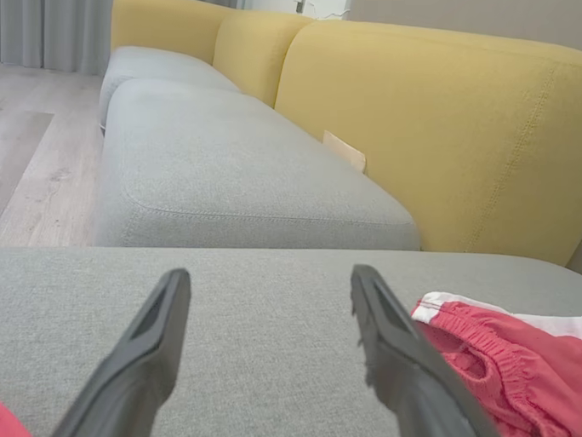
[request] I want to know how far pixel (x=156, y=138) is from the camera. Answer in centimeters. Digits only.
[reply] 81.4
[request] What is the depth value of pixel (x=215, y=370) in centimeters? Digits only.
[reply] 26.7
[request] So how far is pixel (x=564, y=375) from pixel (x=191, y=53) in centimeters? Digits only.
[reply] 271.7
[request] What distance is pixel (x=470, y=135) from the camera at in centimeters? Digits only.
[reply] 76.6
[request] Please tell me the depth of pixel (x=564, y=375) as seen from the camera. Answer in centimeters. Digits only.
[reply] 28.7
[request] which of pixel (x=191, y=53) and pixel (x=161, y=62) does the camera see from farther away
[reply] pixel (x=191, y=53)
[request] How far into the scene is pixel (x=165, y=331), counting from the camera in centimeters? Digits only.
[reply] 8.1
